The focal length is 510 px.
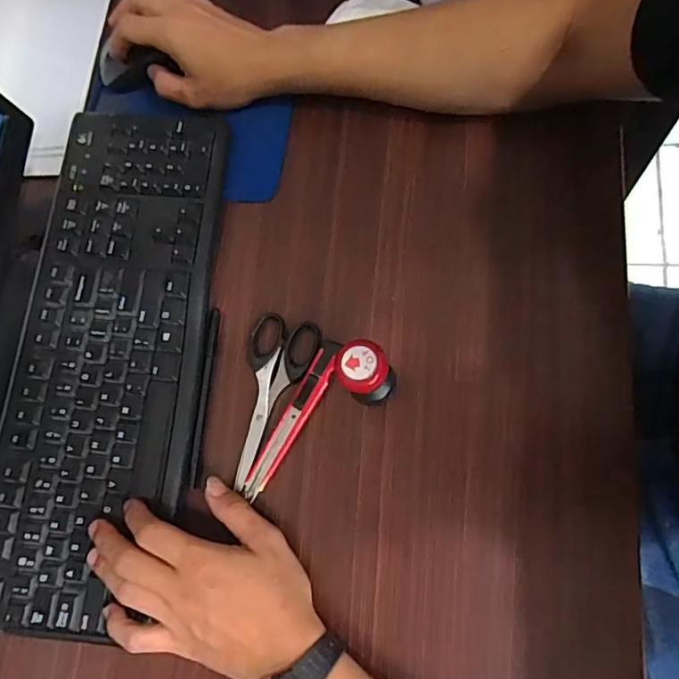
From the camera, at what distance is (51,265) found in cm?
45.4

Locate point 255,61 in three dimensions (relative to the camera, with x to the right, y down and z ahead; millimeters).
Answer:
(-71, -237, 449)

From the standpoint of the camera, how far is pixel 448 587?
364 millimetres

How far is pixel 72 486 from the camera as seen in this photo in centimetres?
40.4

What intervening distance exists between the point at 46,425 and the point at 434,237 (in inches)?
13.71

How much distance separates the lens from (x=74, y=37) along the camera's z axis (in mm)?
574

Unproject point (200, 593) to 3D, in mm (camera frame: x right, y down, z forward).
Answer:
(-92, 169, 340)

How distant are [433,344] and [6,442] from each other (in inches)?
13.79

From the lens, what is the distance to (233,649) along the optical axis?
1.099ft

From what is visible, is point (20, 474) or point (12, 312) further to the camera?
point (12, 312)

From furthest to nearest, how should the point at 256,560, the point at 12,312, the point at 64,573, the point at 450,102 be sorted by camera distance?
the point at 12,312
the point at 450,102
the point at 64,573
the point at 256,560

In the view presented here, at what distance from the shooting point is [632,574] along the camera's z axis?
43.7 cm

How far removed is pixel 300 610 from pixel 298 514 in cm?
7.2

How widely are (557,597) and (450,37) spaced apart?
0.443 m

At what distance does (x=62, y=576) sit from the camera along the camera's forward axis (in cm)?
38.6

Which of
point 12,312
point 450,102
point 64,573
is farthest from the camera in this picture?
point 12,312

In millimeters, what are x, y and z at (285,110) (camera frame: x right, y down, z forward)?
(-49, -211, 484)

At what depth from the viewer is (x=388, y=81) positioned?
432mm

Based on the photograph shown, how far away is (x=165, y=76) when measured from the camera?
48.9 cm

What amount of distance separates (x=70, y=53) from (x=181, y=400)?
0.415m

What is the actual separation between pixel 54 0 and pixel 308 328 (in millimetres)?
477

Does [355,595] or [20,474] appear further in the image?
[20,474]

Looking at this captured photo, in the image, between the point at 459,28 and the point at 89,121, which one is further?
the point at 89,121
